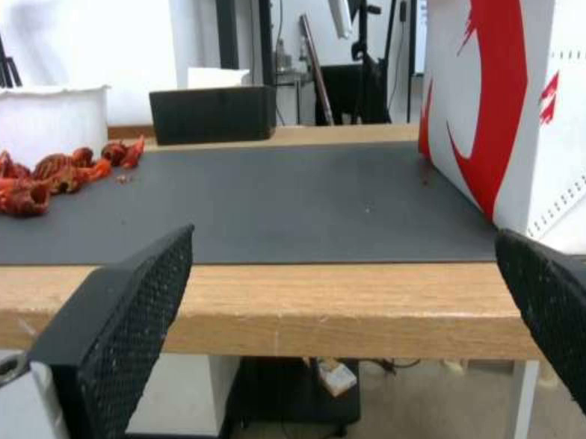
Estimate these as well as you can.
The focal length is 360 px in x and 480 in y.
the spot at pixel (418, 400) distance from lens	123cm
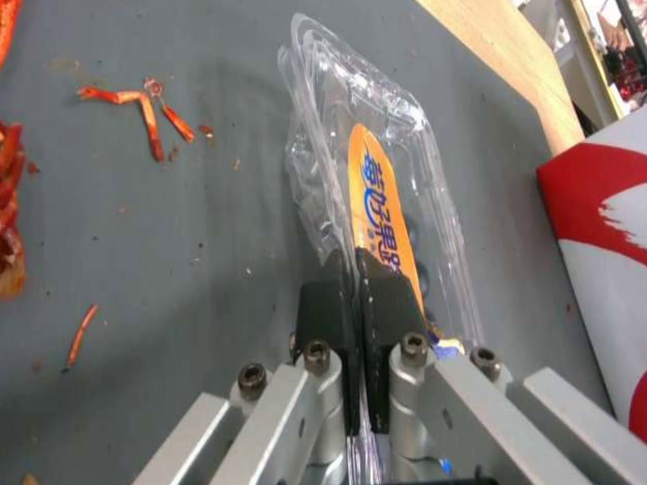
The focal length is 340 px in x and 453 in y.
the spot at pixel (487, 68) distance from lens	40cm
